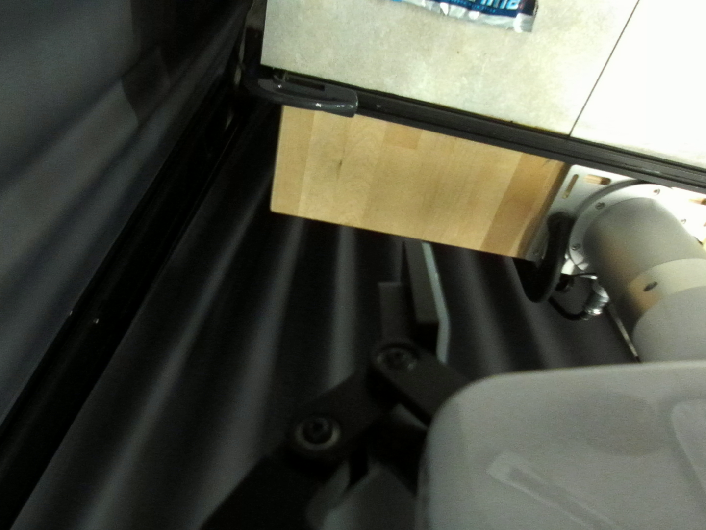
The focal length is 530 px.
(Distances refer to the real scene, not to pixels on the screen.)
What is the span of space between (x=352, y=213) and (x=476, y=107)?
0.170 m

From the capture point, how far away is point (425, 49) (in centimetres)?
47.0

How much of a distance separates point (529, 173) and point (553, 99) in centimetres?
7.9

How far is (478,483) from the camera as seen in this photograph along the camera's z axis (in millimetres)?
67

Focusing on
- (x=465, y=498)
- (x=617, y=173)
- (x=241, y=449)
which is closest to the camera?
(x=465, y=498)

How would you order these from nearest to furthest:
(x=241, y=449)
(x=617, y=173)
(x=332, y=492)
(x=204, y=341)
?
(x=332, y=492) < (x=617, y=173) < (x=241, y=449) < (x=204, y=341)

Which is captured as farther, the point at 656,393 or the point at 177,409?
the point at 177,409

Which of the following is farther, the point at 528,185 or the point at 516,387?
the point at 528,185

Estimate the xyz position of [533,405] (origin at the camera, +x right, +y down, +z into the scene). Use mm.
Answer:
(26, 20, 75)

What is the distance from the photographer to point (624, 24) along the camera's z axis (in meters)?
0.454

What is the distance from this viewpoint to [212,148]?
1.157 metres

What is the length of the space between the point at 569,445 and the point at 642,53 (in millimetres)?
505

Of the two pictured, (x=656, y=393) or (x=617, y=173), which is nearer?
(x=656, y=393)

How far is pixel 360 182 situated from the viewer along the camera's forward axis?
1.834 feet

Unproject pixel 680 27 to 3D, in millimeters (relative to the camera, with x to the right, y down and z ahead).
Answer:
(280, -203, 454)

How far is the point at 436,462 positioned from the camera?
2.82 inches

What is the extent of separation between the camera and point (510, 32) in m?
0.461

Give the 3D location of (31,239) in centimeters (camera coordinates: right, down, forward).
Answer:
(-30.5, -2.4, 49.7)

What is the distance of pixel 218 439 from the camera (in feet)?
1.961

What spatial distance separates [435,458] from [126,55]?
2.049ft

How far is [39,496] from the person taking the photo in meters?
0.521

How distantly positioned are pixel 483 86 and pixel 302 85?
6.53 inches
